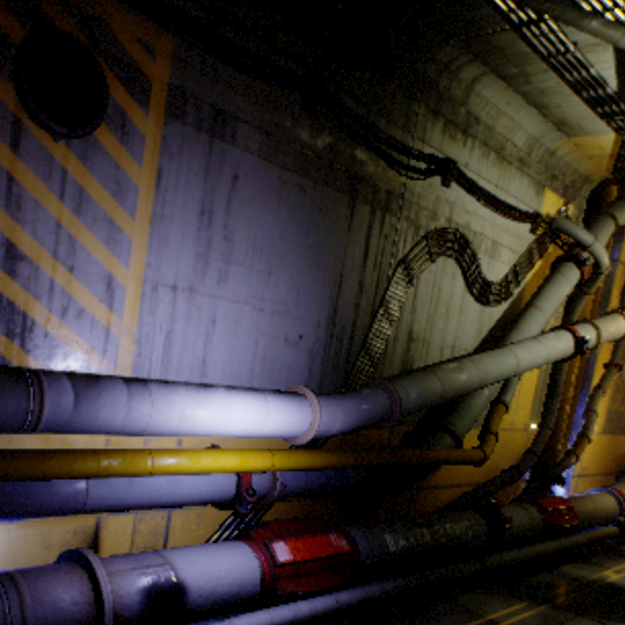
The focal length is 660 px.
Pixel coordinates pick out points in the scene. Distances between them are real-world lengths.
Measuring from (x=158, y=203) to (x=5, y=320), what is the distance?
192 cm

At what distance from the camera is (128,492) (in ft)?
18.9

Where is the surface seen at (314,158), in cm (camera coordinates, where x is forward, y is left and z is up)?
(827, -1, 176)

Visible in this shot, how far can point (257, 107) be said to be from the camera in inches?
298

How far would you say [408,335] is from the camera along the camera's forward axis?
1002cm

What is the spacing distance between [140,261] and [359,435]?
430 cm

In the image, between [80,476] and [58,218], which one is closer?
[80,476]

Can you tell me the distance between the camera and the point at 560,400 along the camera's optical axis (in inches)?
550

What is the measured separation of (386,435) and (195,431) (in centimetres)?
469

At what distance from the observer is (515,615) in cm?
787

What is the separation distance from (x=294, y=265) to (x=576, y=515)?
8270 mm

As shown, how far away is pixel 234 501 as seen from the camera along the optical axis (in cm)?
671

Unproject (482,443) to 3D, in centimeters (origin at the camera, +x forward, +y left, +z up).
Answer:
(1026, -268, -210)

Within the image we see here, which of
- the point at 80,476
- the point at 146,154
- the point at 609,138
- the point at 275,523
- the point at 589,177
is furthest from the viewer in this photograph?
the point at 589,177

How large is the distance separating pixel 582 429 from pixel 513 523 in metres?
4.64

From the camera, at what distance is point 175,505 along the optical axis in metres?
6.25

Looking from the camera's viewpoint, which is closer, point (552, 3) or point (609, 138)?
point (552, 3)

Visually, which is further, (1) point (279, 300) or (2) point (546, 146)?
(2) point (546, 146)

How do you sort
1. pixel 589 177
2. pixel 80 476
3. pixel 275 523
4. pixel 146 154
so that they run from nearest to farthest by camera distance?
pixel 80 476 → pixel 146 154 → pixel 275 523 → pixel 589 177

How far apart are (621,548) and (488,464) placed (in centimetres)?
336

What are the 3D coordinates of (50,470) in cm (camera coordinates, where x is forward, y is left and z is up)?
(486, 203, -122)

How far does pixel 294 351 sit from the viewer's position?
325 inches

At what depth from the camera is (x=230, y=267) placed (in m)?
7.44
